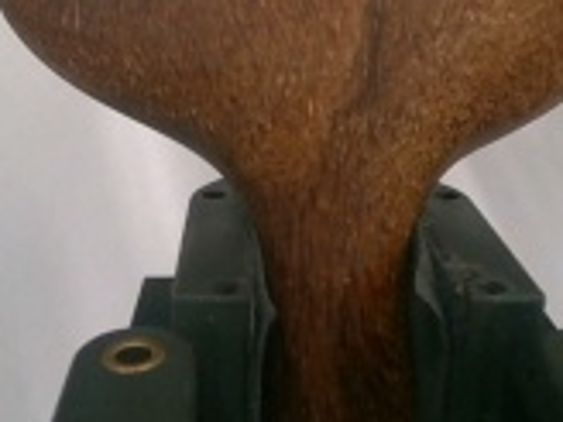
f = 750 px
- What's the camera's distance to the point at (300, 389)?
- approx. 0.081 metres
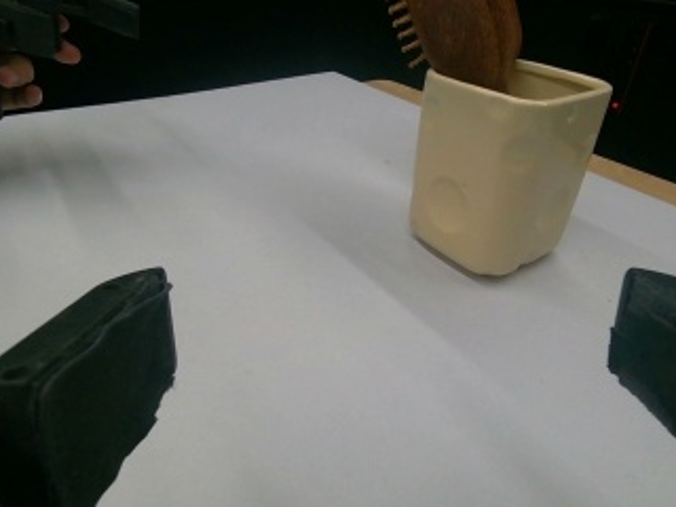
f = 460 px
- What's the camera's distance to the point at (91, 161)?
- approx. 0.406 metres
